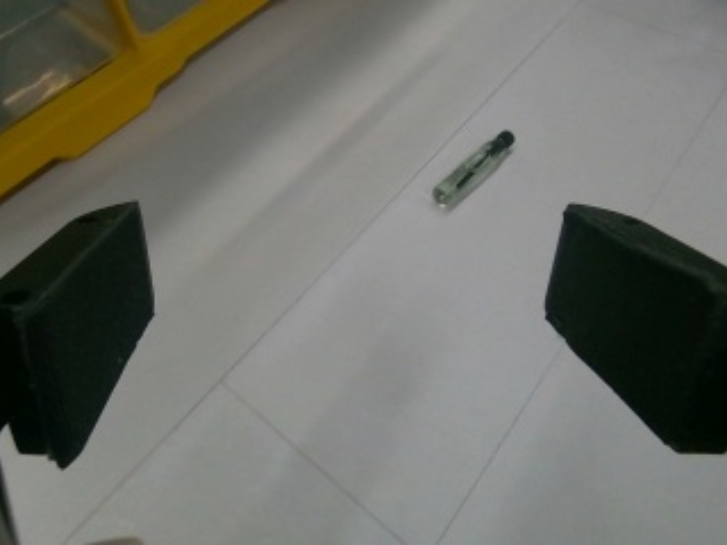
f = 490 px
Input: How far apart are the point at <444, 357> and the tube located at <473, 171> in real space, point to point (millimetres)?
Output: 92
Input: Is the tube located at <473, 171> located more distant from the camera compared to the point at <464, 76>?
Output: nope
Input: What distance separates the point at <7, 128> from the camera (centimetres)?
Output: 21.6
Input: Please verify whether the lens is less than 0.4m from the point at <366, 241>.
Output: yep
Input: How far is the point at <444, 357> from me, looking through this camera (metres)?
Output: 0.191
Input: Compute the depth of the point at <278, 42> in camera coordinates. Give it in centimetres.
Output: 28.8
